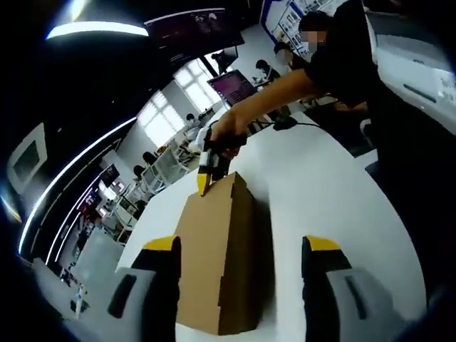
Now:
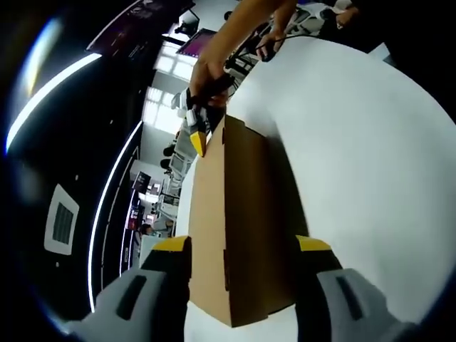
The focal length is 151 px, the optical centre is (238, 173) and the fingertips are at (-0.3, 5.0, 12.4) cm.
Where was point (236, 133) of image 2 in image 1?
[239, 191]
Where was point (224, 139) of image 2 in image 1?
[232, 194]
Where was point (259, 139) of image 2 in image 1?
[251, 200]
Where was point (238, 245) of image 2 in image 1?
[231, 276]
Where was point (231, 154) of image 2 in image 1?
[234, 207]
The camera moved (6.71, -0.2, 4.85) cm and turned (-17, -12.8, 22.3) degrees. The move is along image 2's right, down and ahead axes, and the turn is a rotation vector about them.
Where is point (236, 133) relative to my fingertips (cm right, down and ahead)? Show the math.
Match in image 1: (239, 191)
Lens distortion: small
Corrected for the turn = (239, 191) rotated by (17, 12.8, -22.3) degrees = (271, 138)
Disparity in x = 271 - 236 = 35 px
Pixels from centre = 271 - 238 = 33 px
Depth = (focal length · move right - pixels from centre · move ahead) / disparity = (151 · 6.71 - 33 · 4.85) / 35 = (1013.21 - 160.05) / 35 = 853.16 / 35 = 24.4 cm
Right of the camera = (x - centre x) · depth / focal length = (236 - 238) · 24.4 / 151 = -0.3 cm
Down from the camera = (y - centre y) · depth / focal length = (133 - 173) · 24.4 / 151 = -6.5 cm
Offset = (right, down, depth) - fingertips = (-0.3, -6.5, 24.4) - (-0.3, 5.0, 12.4) = (0.0, -11.5, 12.0) cm
Is that point where the fingertips would close? no
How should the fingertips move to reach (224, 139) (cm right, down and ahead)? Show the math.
Match in image 1: (232, 194)
Lens distortion: small
Corrected for the turn = (232, 194) rotated by (17, 12.8, -22.3) degrees = (265, 144)
Disparity in x = 265 - 224 = 41 px
Pixels from centre = 265 - 238 = 27 px
Depth = (focal length · move right - pixels from centre · move ahead) / disparity = (151 · 6.71 - 27 · 4.85) / 41 = (1013.21 - 130.95) / 41 = 882.26 / 41 = 21.5 cm
Right of the camera = (x - centre x) · depth / focal length = (224 - 238) · 21.5 / 151 = -2.0 cm
Down from the camera = (y - centre y) · depth / focal length = (139 - 173) · 21.5 / 151 = -4.8 cm
Offset = (right, down, depth) - fingertips = (-2.0, -4.8, 21.5) - (-0.3, 5.0, 12.4) = (-1.7, -9.8, 9.1) cm
Is that point where the fingertips would close? no
